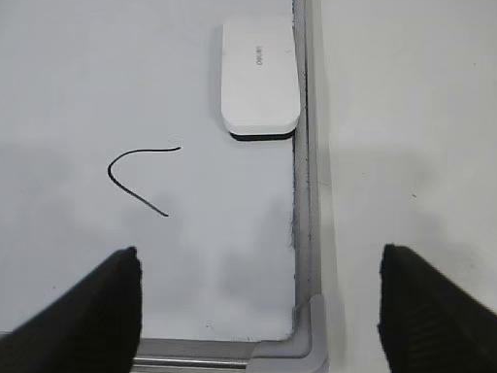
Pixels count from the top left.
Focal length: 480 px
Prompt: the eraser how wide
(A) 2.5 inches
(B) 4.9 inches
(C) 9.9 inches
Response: A

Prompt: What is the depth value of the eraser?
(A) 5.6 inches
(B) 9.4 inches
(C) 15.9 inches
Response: C

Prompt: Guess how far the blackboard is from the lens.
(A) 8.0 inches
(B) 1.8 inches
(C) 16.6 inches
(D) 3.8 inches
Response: C

